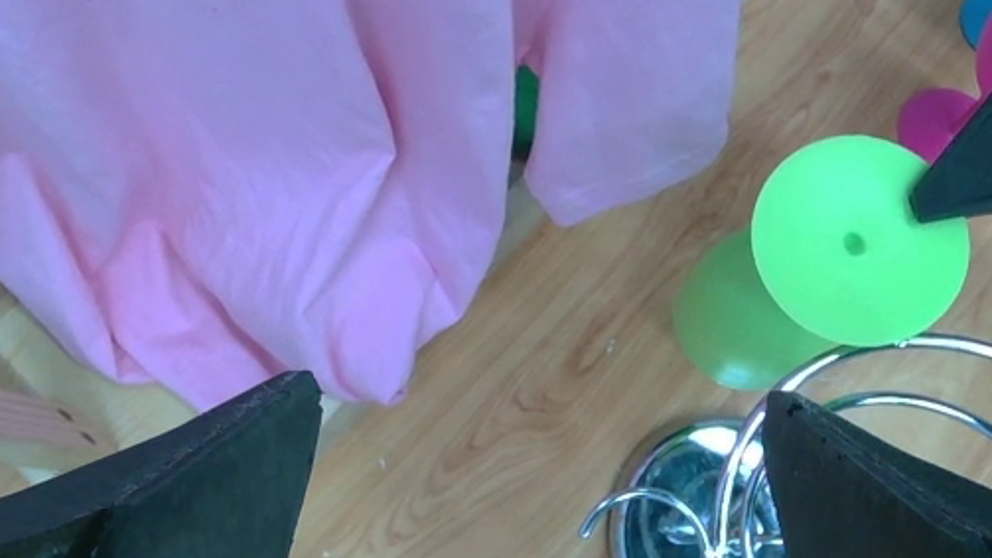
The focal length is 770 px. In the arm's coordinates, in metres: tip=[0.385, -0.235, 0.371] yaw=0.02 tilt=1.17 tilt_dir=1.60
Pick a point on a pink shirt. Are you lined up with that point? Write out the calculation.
Pink shirt: pixel (208, 58)
Where the gripper would land if lowered straight down: (543, 494)
Offset right in the image ~ -0.147 m
Offset up in the image ~ 0.166 m
Image right, in the arm's axes = (cos(yaw), sin(yaw)) = (cos(0.02), sin(0.02)) = (1.000, 0.020)
Image up, in the arm's axes = (-sin(yaw), cos(yaw)) = (-0.020, 1.000)
Move = offset right * image right + offset up * image up = -0.147 * (1.000, 0.020) + 0.166 * (-0.020, 1.000) = (-0.150, 0.163) m
Goal = tip + move = (0.385, -0.235) + (-0.150, 0.163) = (0.235, -0.072) m
Distance to move = sqrt((-0.150)**2 + 0.163**2) = 0.222 m
Lined up (within 0.02 m)? 0.222 >= 0.02, so no
